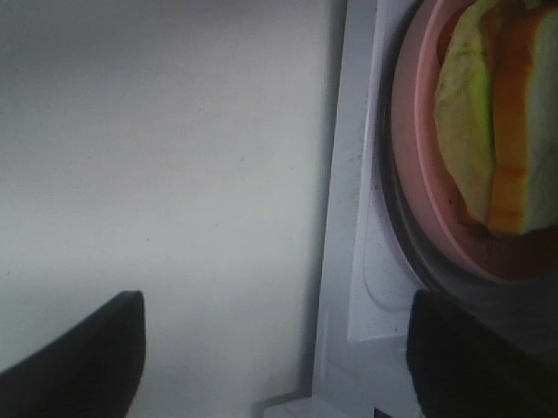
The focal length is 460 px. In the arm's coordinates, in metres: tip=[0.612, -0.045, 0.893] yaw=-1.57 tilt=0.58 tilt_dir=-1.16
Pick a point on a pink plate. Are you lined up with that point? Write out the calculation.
Pink plate: pixel (523, 258)
Where the gripper would land: (128, 226)
Offset right in the image: about 0.244 m
Offset up in the image: about -0.033 m
Image right, in the arm's axes = (cos(yaw), sin(yaw)) = (cos(-1.57), sin(-1.57)) = (0.001, -1.000)
Image up, in the arm's axes = (-sin(yaw), cos(yaw)) = (1.000, 0.001)
Move = offset right * image right + offset up * image up = 0.244 * (0.001, -1.000) + (-0.033) * (1.000, 0.001) = (-0.033, -0.244) m
Target = tip + move = (0.612, -0.045) + (-0.033, -0.244) = (0.579, -0.289) m
Length of the move = sqrt((-0.033)^2 + (-0.244)^2) = 0.246 m
Lined up (within 0.02 m)? 0.246 >= 0.02, so no
